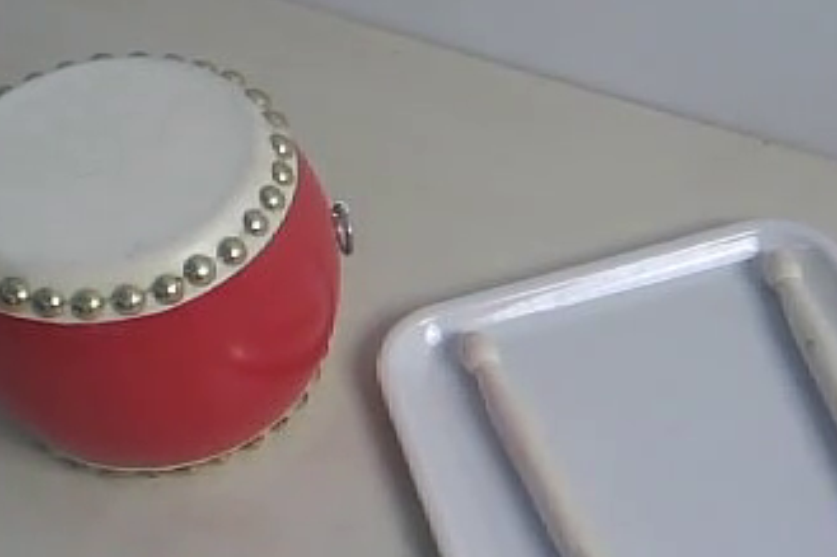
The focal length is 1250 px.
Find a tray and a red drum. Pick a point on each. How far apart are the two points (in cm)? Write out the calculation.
Tray: pixel (655, 364), depth: about 48.6 cm
Red drum: pixel (133, 237), depth: about 38.4 cm
Offset in the image plane: about 17.6 cm
Depth offset = 48.6 - 38.4 = 10.2 cm
Distance = sqrt(offset in the image plane^2 + depth offset^2) = sqrt(17.6^2 + 10.2^2) = 20.3 cm
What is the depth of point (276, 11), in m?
0.623
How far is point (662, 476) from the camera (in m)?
0.456
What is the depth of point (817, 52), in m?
0.520
